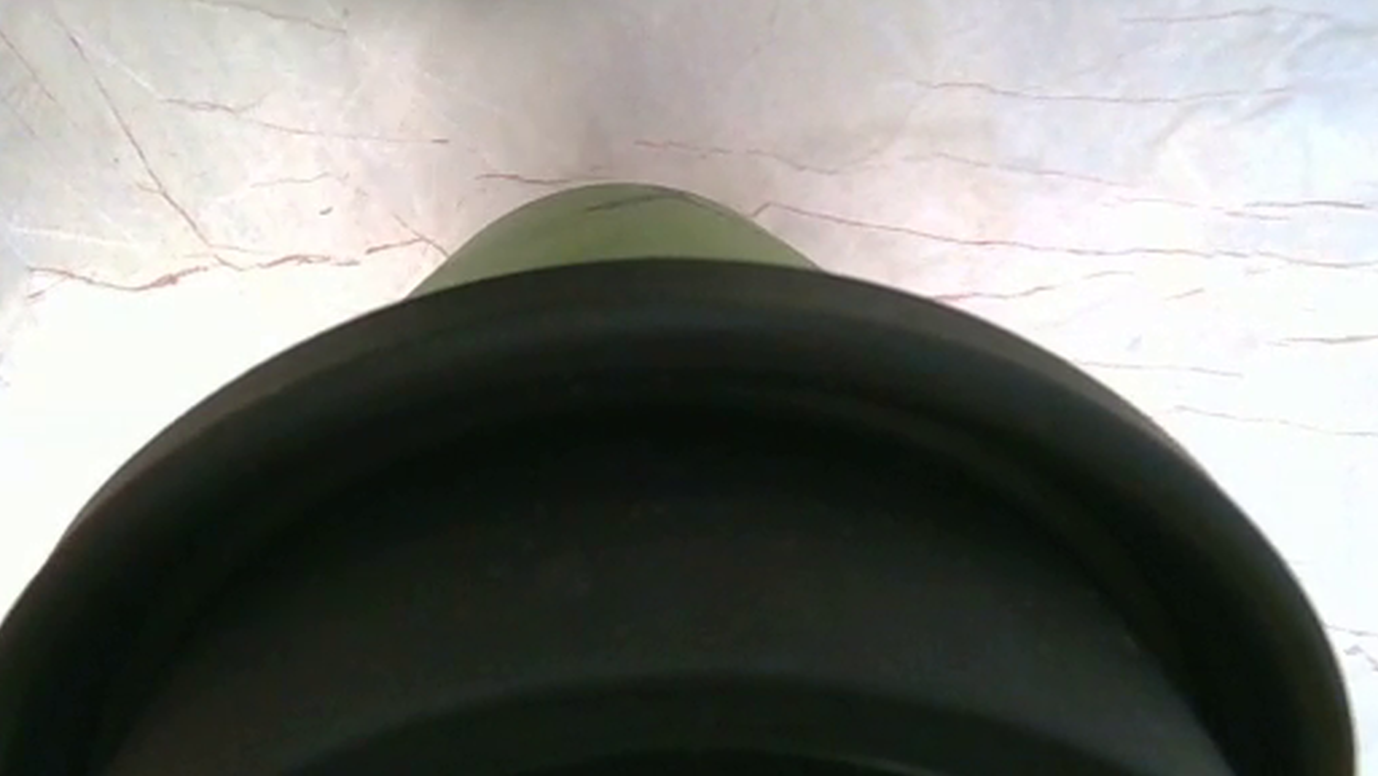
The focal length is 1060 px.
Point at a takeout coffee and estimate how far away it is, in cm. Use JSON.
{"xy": [648, 661], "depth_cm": 4.4}
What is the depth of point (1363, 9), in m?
0.185
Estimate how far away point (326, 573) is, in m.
0.055
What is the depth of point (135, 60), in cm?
17.4
